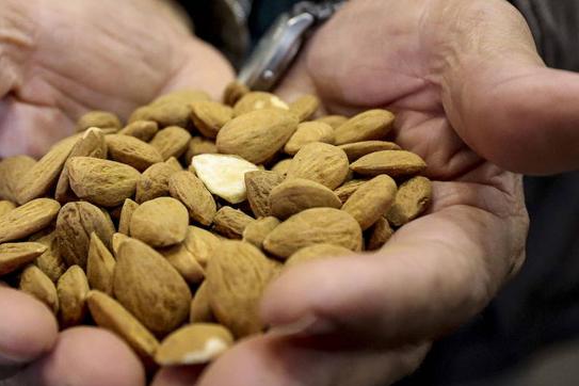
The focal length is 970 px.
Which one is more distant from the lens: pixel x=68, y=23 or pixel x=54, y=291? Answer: Pixel x=68, y=23.
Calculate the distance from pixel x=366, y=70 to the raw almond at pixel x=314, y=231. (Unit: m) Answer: About 0.091 m.
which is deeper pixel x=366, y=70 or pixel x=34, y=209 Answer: Pixel x=366, y=70.
